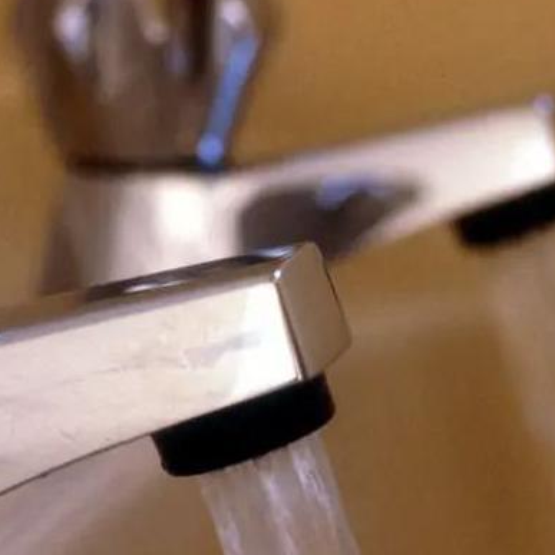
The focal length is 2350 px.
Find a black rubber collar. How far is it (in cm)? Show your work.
Position in the image: (245, 429)
Edge pixels: (161, 459), (330, 399)
Size in pixels = √((330 - 161)² + (459 - 399)²) = 179 px
Actual size ≈ 2.5 cm
Depth = focal length × actual size / size in pixels = 2350 × 2.5 / 179 = 32.8 cm
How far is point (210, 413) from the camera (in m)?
0.316
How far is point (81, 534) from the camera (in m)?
0.407
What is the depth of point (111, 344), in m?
0.316
